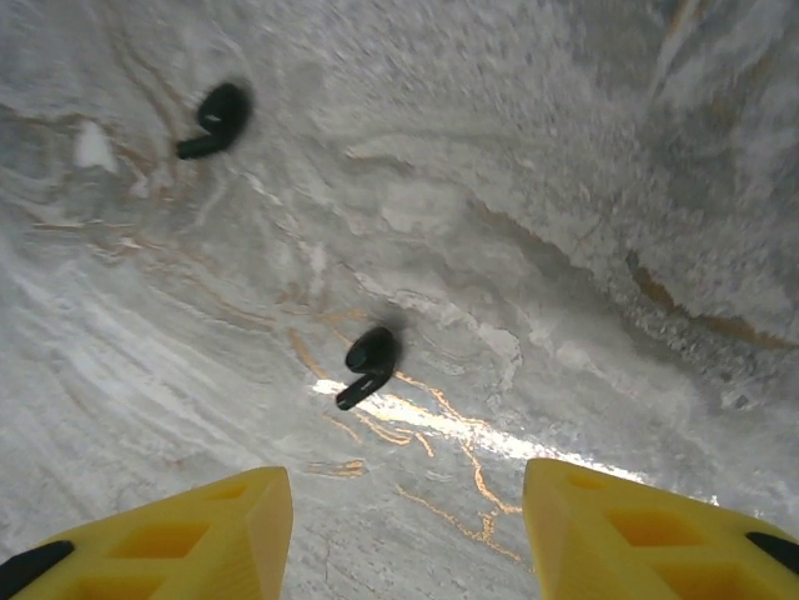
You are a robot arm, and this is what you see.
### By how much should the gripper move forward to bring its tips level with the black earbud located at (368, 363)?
4.6 centimetres forward.

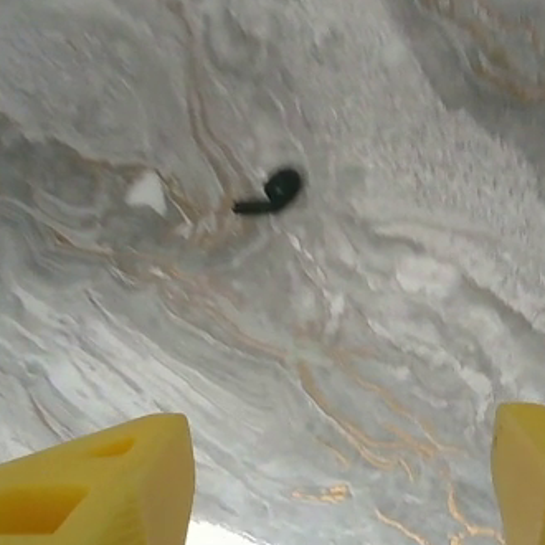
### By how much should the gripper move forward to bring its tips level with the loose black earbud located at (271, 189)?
17.4 centimetres forward.

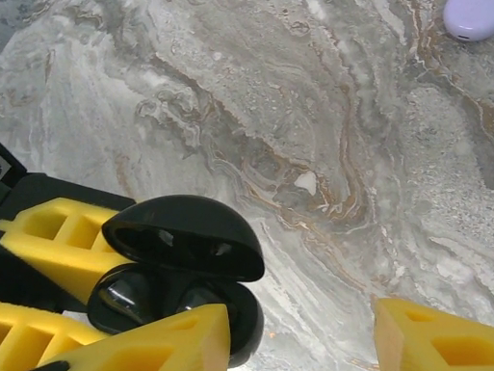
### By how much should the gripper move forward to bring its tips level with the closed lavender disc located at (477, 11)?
25.6 centimetres forward.

